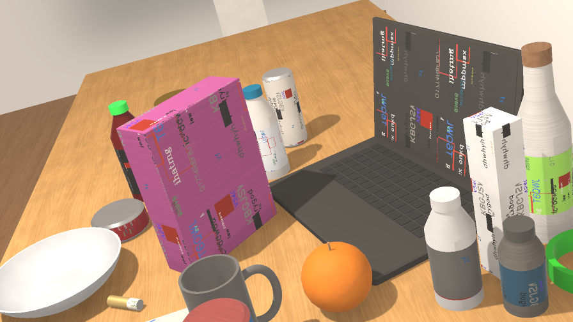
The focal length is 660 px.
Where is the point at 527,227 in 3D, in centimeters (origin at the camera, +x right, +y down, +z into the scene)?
(23.3, 6.4, 63.7)

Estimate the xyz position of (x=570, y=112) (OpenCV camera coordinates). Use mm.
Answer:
(439, -76, 1017)

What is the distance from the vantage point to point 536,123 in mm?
706

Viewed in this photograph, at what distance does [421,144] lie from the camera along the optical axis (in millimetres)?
980

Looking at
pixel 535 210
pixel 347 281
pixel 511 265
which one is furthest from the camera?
pixel 535 210

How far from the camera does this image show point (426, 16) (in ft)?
5.308

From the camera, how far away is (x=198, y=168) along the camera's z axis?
33.21 inches

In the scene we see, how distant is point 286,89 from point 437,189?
1.596ft

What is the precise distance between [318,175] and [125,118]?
0.324 metres

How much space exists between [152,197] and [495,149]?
1.401 feet

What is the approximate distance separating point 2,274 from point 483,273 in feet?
2.134

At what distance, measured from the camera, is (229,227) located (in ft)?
2.953

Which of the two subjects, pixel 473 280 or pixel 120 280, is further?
pixel 120 280

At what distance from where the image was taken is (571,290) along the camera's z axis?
0.684 meters

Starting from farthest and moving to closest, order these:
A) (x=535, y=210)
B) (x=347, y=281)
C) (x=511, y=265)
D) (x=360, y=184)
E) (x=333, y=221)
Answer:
1. (x=360, y=184)
2. (x=333, y=221)
3. (x=535, y=210)
4. (x=347, y=281)
5. (x=511, y=265)

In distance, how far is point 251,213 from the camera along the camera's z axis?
0.929m

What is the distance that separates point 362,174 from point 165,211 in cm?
31.3

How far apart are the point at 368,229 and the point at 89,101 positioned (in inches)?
42.02

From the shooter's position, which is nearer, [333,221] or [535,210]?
[535,210]

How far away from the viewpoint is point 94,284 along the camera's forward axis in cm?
84.6

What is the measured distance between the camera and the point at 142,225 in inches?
39.75

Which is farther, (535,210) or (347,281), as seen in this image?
(535,210)

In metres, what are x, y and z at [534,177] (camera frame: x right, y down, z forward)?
(0.276, 0.019, 0.733)
